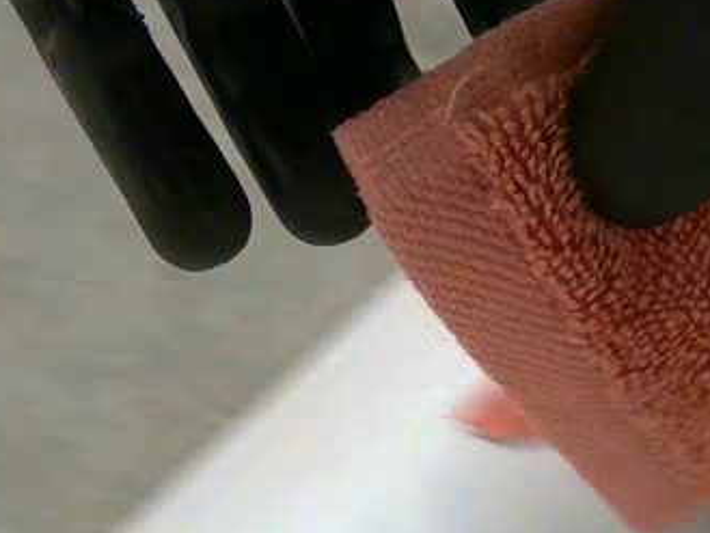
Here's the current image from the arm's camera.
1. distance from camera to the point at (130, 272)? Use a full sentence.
From the lens, the point at (130, 272) is about 21.3in away.
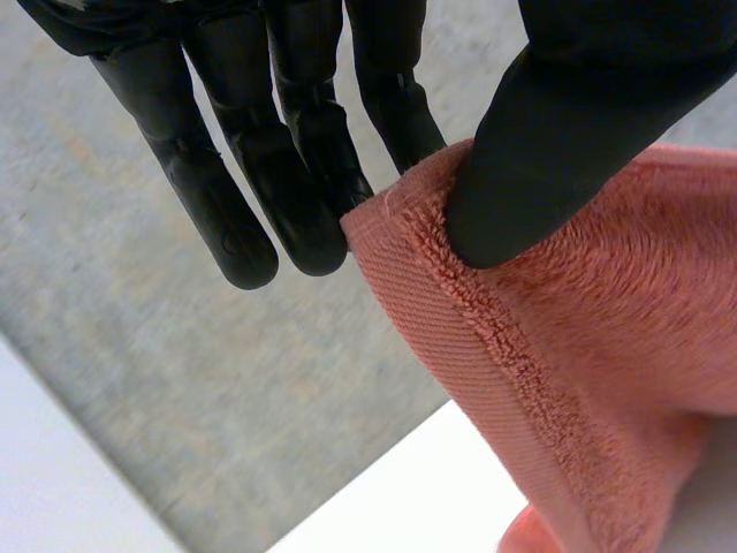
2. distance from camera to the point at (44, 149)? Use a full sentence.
From the lens, the point at (44, 149) is about 22.9in away.
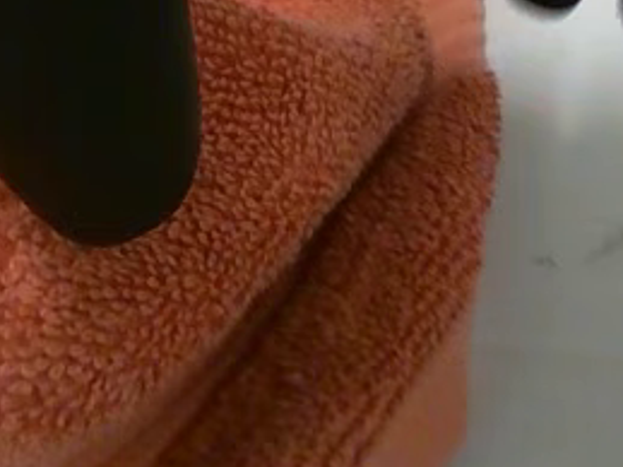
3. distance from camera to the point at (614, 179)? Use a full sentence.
From the lens, the point at (614, 179) is about 7.5in away.
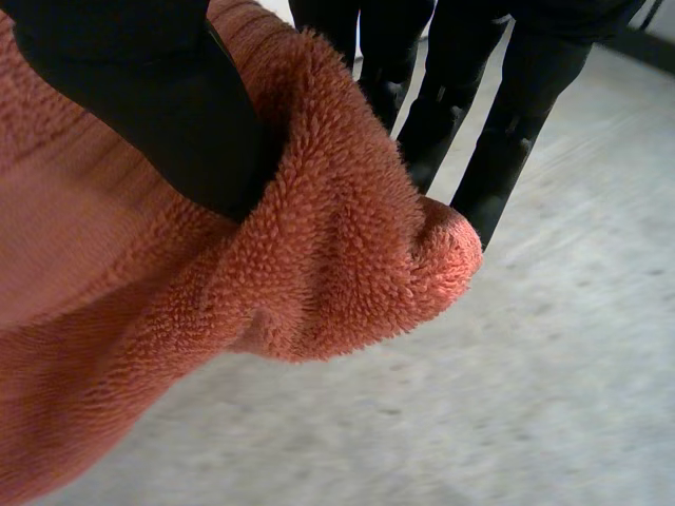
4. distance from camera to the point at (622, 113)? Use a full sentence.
From the lens, the point at (622, 113) is about 38.4in away.
